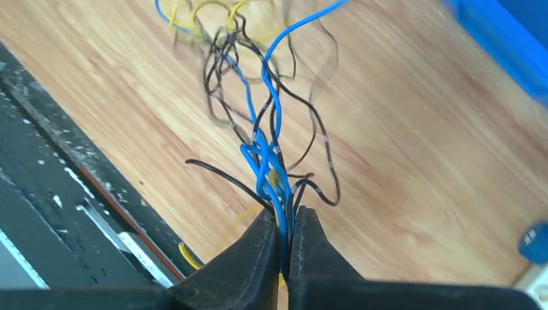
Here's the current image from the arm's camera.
Could you estimate how far point (107,189) is from the camera? Answer in millimeters. Leave out the unit. 408
Point (532,42) — depth? Answer in millimeters. Leave out the unit. 207
How far off is point (427,155) from whoever took this picture? Answer in millimeters. Leave out the unit. 283
depth from camera for point (135,247)
Answer in millimeters. Leave out the unit. 385
What's the depth of point (445,267) in this frame? Answer in millimeters. Leave out the unit. 283
